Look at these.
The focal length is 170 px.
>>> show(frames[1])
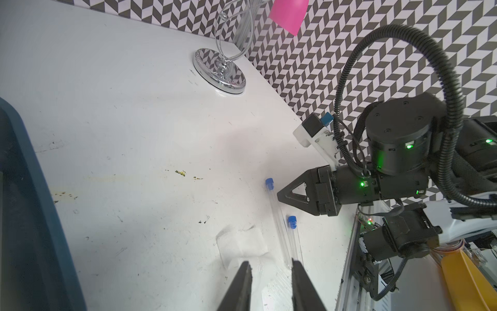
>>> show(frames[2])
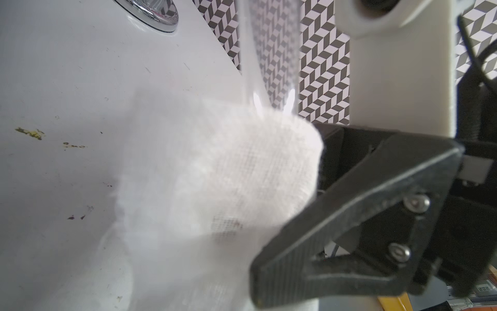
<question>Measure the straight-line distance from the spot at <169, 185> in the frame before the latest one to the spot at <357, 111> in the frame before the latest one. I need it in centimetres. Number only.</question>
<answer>61.1</answer>
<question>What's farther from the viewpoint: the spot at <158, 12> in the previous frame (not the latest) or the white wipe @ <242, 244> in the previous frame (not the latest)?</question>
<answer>spot at <158, 12> in the previous frame (not the latest)</answer>
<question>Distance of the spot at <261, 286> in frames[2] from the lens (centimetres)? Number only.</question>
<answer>5.0</answer>
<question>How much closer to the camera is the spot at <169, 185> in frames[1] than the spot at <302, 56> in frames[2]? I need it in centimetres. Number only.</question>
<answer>28.9</answer>
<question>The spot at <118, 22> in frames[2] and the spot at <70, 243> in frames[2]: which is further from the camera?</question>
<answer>spot at <118, 22> in frames[2]</answer>
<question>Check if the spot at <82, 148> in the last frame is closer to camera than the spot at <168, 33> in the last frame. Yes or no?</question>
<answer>Yes</answer>
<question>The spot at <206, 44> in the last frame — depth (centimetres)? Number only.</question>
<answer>48.2</answer>
